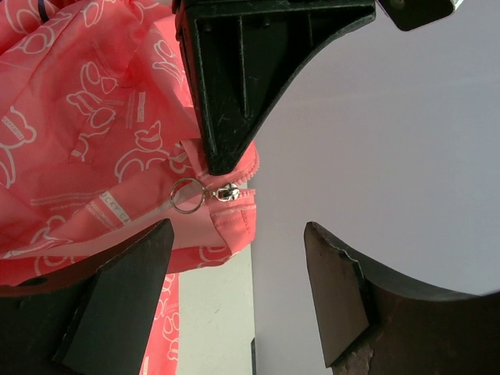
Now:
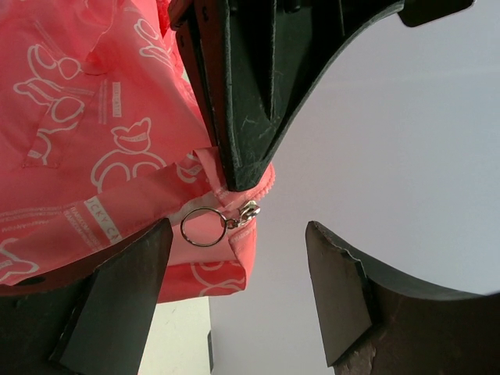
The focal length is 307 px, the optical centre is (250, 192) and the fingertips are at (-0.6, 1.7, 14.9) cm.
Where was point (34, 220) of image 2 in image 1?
[72, 202]
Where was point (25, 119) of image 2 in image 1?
[72, 125]
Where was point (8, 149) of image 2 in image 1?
[58, 148]
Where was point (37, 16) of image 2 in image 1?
[96, 37]
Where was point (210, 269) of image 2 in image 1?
[214, 251]
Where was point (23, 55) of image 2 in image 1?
[78, 71]
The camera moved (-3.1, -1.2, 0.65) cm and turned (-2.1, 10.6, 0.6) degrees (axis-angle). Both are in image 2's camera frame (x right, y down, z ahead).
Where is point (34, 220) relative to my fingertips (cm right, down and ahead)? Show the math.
Match in image 1: (72, 202)
Lens distortion: small
With the camera's turn undone = (72, 202) rotated by (2.1, -10.6, -0.6) degrees = (-14, 194)
Parallax in x = -14 - 34 = -48 px
Pixels from centre = -14 - 250 = -264 px
Depth = (focal length * move right - pixels from centre * move ahead) / parallax = (307 * (-3.1) - (-264) * 0.65) / (-48) = (-951.7 - (-171.6)) / (-48) = -780.1 / (-48) = 16.3 cm
Right of the camera = (x - centre x) * depth / focal length = (34 - 250) * 16.3 / 307 = -11.5 cm
Down from the camera = (y - centre y) * depth / focal length = (220 - 192) * 16.3 / 307 = 1.5 cm
From the fingertips = (right, down, depth) - fingertips = (-11.5, 1.5, 16.3) - (-0.6, 1.7, 14.9) = (-10.9, -0.2, 1.4) cm
Between the fingers? no
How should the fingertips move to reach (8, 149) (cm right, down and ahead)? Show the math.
Match in image 1: (58, 148)
Lens distortion: small
With the camera's turn undone = (58, 148) rotated by (2.1, -10.6, -0.6) degrees = (-35, 131)
Parallax in x = -35 - 8 = -43 px
Pixels from centre = -35 - 250 = -285 px
Depth = (focal length * move right - pixels from centre * move ahead) / parallax = (307 * (-3.1) - (-285) * 0.65) / (-43) = (-951.7 - (-185.25)) / (-43) = -766.45 / (-43) = 17.8 cm
Right of the camera ≈ -14.2 cm
Down from the camera ≈ -2.5 cm
From the fingertips = (right, down, depth) - fingertips = (-14.2, -2.5, 17.8) - (-0.6, 1.7, 14.9) = (-13.6, -4.2, 2.9) cm
Between the fingers? no
